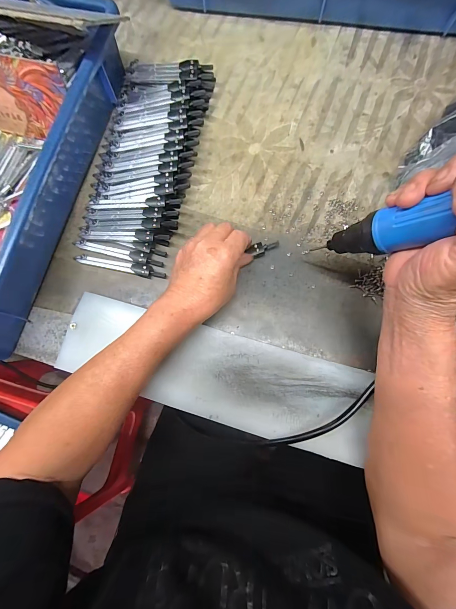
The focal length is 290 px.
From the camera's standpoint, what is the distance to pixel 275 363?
1.005 ft

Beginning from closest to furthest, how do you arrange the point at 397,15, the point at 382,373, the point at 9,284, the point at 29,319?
the point at 382,373 → the point at 9,284 → the point at 29,319 → the point at 397,15

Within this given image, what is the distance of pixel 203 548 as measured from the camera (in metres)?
0.229

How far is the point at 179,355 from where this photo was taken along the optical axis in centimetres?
30.2

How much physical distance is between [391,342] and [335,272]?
0.399 feet

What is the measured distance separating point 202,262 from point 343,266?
0.543ft

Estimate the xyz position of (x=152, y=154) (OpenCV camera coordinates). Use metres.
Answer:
(-0.090, -0.174, 0.346)

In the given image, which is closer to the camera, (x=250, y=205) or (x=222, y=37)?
(x=250, y=205)

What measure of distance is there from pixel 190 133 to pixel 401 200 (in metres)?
0.251

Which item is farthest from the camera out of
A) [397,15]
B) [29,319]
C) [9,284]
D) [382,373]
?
[397,15]

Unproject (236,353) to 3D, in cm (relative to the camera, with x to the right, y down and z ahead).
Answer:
(0.9, 5.5, 30.9)

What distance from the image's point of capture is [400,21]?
38.6cm

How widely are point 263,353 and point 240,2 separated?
1.405 ft

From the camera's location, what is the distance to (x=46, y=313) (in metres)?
0.333

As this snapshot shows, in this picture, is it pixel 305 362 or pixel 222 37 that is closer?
pixel 305 362

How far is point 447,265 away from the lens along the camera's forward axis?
7.10 inches

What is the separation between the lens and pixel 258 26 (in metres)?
0.404

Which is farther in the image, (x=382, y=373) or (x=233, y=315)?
(x=233, y=315)

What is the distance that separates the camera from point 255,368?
306 millimetres

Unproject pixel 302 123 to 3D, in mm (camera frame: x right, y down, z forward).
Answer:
(90, -219, 376)

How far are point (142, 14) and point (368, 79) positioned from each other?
1.018 ft

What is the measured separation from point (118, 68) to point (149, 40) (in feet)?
0.223

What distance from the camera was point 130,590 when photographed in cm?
19.1
